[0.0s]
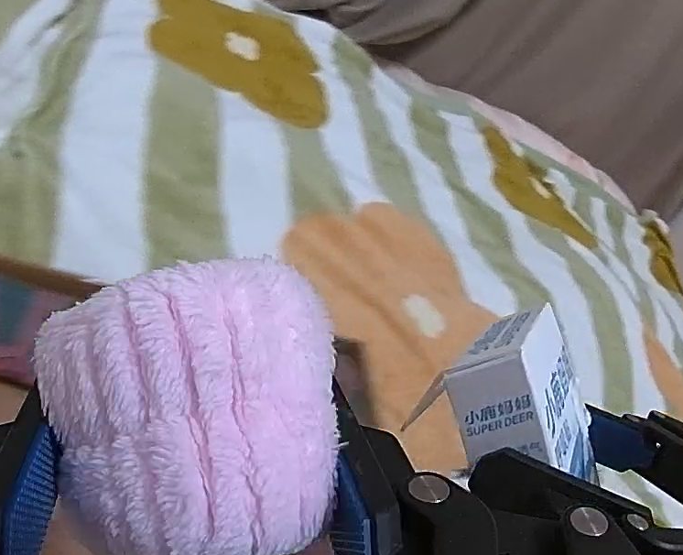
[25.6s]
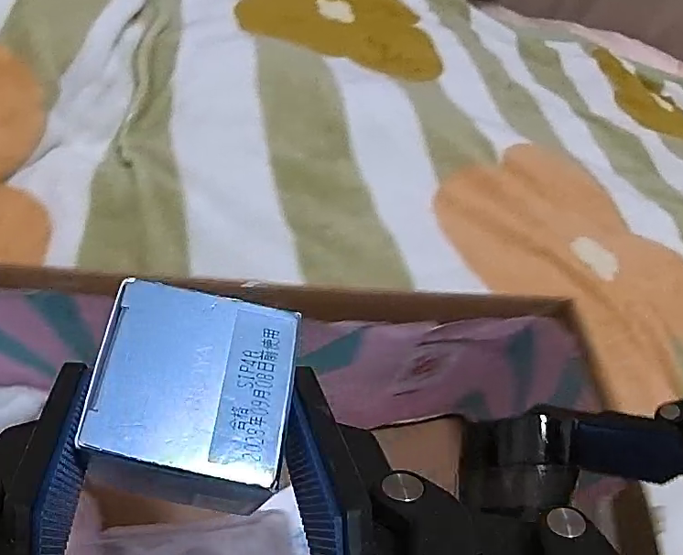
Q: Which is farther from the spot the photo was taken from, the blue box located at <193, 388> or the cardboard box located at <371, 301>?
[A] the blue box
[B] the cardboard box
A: [B] the cardboard box
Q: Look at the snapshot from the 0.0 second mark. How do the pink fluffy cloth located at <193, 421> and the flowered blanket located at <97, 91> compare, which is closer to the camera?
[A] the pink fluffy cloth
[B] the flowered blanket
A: [A] the pink fluffy cloth
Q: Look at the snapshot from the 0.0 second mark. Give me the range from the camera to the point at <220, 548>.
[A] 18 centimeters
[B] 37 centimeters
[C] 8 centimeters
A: [C] 8 centimeters
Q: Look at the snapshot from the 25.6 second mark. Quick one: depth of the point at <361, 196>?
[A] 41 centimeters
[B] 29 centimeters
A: [A] 41 centimeters
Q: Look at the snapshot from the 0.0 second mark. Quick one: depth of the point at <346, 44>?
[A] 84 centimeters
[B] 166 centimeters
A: [A] 84 centimeters
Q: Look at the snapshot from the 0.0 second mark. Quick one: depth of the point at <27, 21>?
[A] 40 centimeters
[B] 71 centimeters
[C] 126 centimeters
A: [A] 40 centimeters
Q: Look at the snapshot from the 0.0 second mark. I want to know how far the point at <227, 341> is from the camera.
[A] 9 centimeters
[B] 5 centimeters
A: [A] 9 centimeters
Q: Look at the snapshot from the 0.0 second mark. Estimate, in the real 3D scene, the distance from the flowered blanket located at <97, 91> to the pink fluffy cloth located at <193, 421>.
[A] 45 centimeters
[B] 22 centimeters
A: [A] 45 centimeters
